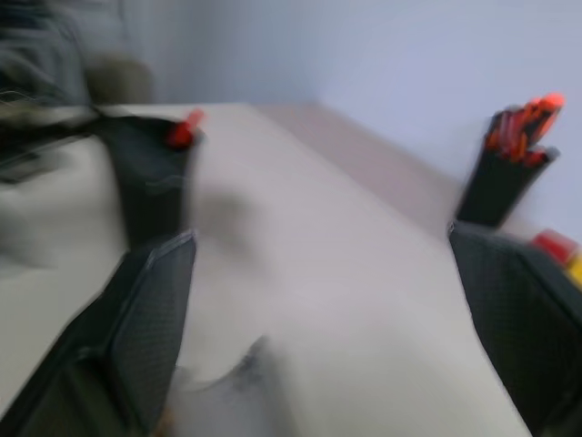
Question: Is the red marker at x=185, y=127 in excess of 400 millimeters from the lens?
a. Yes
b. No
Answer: b

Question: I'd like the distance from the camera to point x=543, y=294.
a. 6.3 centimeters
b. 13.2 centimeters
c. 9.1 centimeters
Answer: a

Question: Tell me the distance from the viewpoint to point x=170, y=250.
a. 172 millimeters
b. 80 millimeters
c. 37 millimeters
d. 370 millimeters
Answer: b

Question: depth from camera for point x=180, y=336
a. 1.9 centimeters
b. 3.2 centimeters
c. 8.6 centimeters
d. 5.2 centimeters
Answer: c

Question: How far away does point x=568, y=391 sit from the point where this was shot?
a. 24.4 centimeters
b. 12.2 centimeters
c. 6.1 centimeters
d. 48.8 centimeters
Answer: c

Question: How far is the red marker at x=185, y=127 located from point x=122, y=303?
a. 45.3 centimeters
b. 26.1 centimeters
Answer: b

